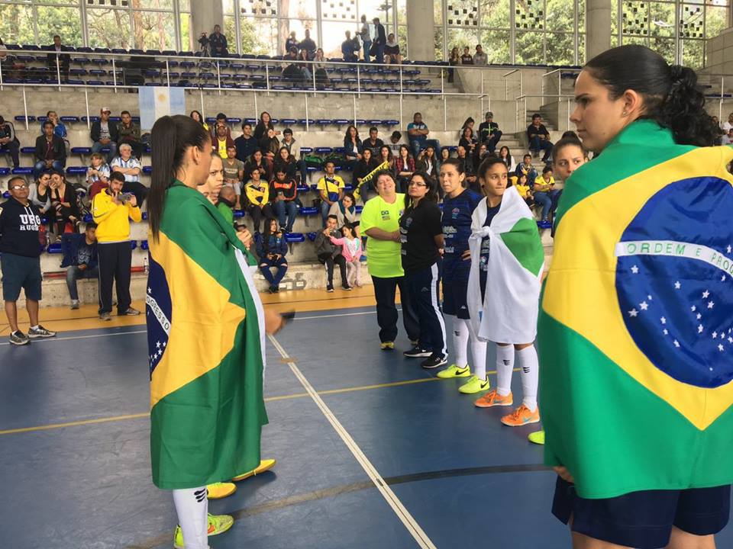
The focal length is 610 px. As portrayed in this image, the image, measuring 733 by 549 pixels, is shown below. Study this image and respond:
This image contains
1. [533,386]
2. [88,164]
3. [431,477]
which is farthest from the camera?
[88,164]

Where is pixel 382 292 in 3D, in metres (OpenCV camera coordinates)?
(0.16, 0.18, 6.30)

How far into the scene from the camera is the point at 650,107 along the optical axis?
4.71 feet

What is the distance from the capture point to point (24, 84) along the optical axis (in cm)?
1368

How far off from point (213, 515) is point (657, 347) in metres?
2.46

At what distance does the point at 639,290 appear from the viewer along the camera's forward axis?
134 centimetres

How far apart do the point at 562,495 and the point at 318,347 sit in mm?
5056

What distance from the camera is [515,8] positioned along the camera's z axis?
23.0 metres

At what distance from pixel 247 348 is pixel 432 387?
116 inches

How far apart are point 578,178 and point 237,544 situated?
234 centimetres

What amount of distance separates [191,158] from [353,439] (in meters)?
2.30

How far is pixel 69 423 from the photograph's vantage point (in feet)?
14.7

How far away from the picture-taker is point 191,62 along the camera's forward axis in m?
17.9

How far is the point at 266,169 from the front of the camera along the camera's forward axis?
11594 millimetres

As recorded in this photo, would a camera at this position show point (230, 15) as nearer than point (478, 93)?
No

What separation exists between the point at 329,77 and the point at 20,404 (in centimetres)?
1494

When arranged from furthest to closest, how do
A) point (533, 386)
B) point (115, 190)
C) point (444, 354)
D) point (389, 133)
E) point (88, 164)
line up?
point (389, 133) → point (88, 164) → point (115, 190) → point (444, 354) → point (533, 386)

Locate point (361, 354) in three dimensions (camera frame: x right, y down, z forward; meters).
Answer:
(-0.05, 0.80, 6.20)

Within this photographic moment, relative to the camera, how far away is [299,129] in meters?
15.7

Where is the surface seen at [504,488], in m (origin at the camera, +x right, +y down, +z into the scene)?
(0.74, 1.15, 3.29)

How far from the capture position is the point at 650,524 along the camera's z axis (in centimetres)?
137

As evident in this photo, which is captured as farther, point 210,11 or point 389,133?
point 210,11

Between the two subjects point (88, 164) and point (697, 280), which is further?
point (88, 164)
